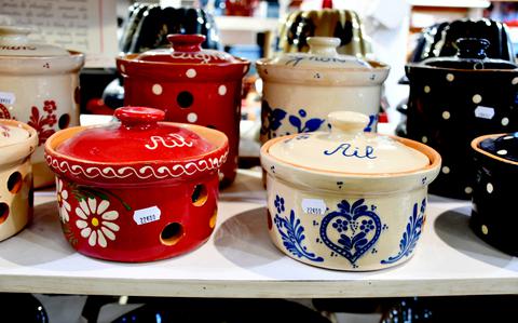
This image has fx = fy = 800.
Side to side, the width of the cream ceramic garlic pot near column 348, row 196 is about 14.3 centimeters.
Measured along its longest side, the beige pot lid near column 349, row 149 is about 14.6 centimeters.
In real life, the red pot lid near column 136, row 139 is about 14.3 centimeters long.
